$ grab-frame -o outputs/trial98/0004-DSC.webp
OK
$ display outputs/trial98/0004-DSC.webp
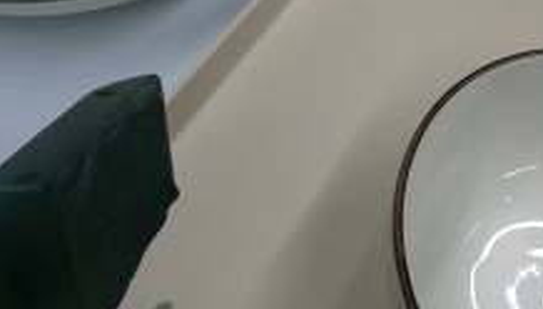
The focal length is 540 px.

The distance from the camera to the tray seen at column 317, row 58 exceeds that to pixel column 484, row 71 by 81 mm.
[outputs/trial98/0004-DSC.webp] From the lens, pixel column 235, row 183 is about 195 mm away.
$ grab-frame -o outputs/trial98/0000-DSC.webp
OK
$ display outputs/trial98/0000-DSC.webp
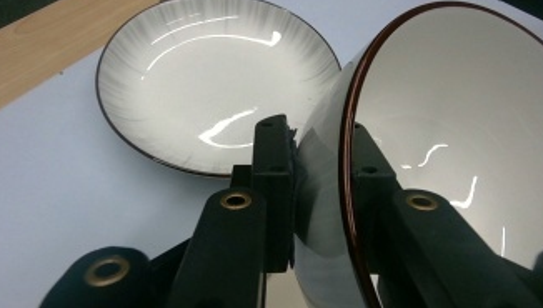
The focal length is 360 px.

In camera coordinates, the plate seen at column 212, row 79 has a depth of 305 mm.
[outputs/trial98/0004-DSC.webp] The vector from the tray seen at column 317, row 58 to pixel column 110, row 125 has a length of 149 mm.
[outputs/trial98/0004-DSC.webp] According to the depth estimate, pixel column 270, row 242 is 185 mm from the camera.
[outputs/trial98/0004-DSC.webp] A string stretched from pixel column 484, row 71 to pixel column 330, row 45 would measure 94 mm.
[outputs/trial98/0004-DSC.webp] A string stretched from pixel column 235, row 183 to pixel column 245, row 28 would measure 64 mm.
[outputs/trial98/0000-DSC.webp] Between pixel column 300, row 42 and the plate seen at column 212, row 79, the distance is 81 mm.
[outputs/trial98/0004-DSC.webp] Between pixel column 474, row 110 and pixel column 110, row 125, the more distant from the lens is pixel column 474, row 110.
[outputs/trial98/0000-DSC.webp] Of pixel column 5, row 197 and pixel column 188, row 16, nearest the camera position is pixel column 5, row 197.
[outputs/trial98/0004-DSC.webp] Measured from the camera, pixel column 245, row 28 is 217 mm away.
